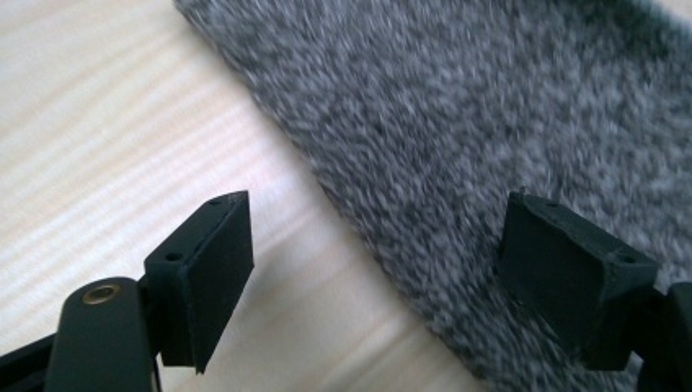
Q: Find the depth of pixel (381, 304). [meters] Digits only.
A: 0.107
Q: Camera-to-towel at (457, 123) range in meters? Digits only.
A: 0.110
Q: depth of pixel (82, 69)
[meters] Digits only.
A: 0.142
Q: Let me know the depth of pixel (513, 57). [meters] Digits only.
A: 0.125
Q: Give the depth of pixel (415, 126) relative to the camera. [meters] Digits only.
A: 0.109
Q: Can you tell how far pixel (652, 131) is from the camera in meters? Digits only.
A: 0.111
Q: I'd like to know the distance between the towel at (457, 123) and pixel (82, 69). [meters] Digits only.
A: 0.148
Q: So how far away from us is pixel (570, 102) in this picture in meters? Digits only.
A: 0.117
